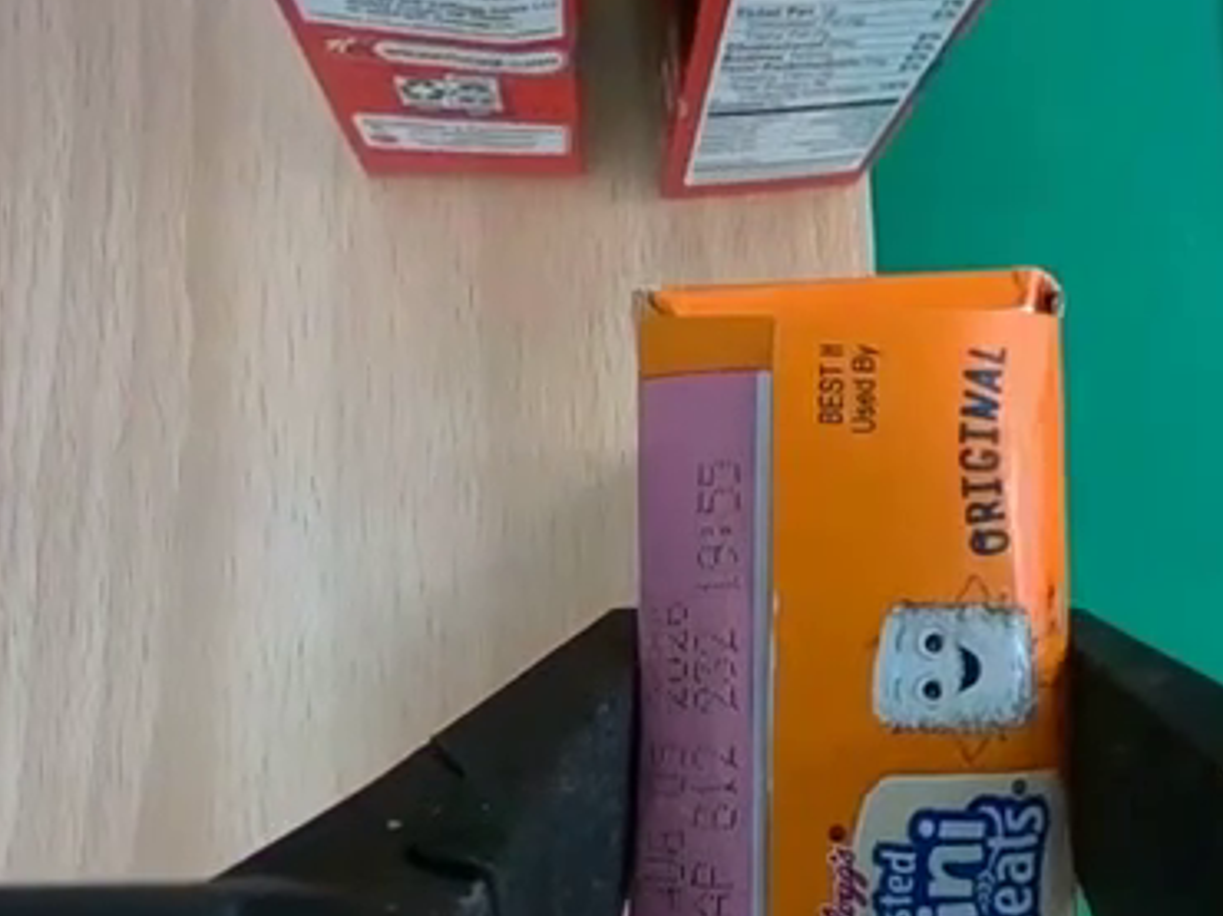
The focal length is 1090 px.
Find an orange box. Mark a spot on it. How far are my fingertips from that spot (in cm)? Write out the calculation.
Where the fingertips would meet: pixel (874, 678), depth ≈ 10.9 cm
Orange box: pixel (857, 656), depth ≈ 9.1 cm
Forward = object depth - fingertip depth = 9.1 - 10.9 = -1.8 cm
Right of the fingertips ≈ -0.3 cm
Down from the fingertips ≈ -0.5 cm
Straight-line distance = sqrt(forward^2 + right^2 + down^2) = sqrt((-1.8)^2 + (-0.3)^2 + (-0.5)^2) = 1.9 cm
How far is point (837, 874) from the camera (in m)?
0.090
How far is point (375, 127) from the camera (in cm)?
18.1
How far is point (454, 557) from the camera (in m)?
0.210
